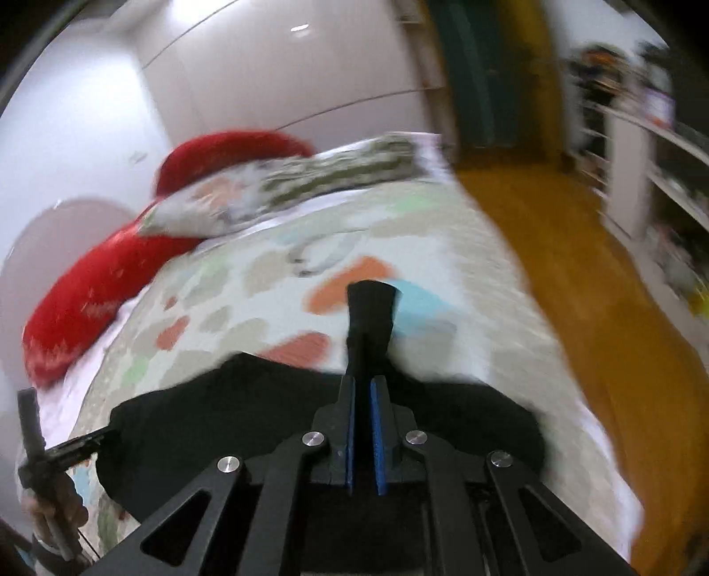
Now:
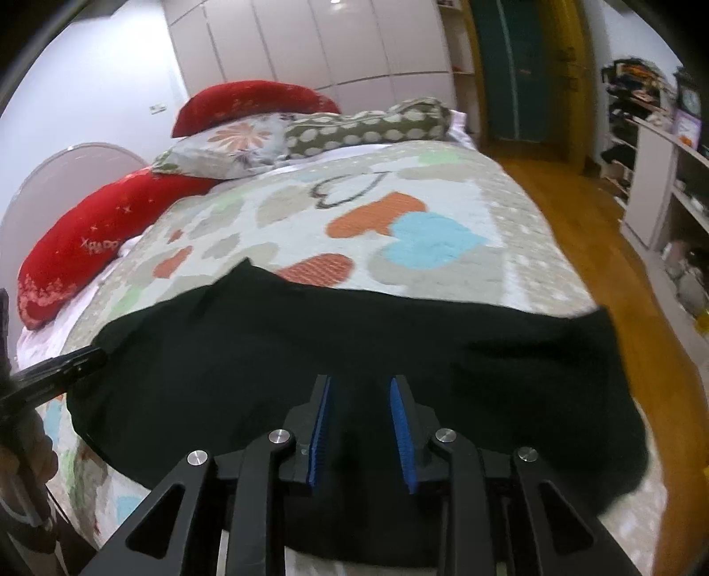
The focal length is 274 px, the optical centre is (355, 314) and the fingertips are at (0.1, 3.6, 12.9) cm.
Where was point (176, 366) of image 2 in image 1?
[192, 444]
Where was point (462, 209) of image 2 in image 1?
[431, 270]
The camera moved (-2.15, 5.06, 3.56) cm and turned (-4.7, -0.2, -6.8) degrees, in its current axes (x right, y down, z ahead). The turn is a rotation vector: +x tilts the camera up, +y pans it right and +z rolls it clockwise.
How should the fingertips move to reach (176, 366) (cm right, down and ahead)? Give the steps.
Same point in image 1: (192, 444)
Lens distortion: too large to triangulate
Depth ≈ 19.8 cm
Right of the camera ≈ -15.6 cm
Down from the camera ≈ 4.5 cm
Offset = (right, down, depth) − fingertips = (-15.6, 4.5, 19.8) − (0.1, 3.6, 12.9) = (-15.7, 0.9, 6.9) cm
If I closed now, would that point be between the fingertips? no
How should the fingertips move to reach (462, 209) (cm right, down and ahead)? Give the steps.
Same point in image 1: (431, 270)
Lens distortion: too large to triangulate
Depth ≈ 27.3 cm
Right of the camera ≈ 11.9 cm
Down from the camera ≈ -11.7 cm
Offset = (right, down, depth) − fingertips = (11.9, -11.7, 27.3) − (0.1, 3.6, 12.9) = (11.8, -15.3, 14.4) cm
If I closed now, would that point be between the fingertips? no
